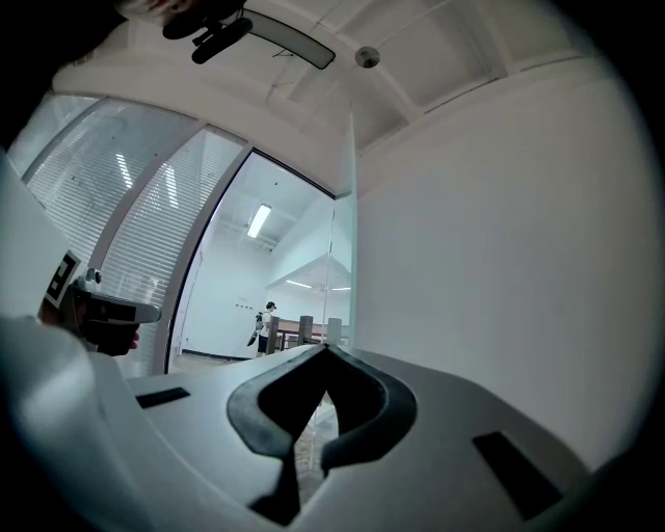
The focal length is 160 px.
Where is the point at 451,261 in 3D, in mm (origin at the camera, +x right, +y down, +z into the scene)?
(720, -25, 797)

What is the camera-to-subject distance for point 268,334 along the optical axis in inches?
116.96

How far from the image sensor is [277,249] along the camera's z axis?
4.088 meters

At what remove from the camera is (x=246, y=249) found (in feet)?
13.828

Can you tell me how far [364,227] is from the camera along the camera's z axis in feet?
4.851

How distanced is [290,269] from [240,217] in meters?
2.139

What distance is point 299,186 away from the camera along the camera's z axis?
2916 millimetres

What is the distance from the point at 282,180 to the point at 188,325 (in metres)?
3.948

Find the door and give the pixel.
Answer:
(344,261)

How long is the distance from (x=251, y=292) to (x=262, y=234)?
1645 millimetres

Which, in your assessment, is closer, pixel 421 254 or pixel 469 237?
pixel 469 237

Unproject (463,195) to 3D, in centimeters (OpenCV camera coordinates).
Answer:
(87.4, -45.7, 79.3)

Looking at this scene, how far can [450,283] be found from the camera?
77.5 cm

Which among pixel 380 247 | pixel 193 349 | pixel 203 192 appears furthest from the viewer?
pixel 193 349

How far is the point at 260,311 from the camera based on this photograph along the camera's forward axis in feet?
13.068

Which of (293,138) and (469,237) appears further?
(293,138)

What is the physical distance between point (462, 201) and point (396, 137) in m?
1.542

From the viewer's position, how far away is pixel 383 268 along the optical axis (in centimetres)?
116.8
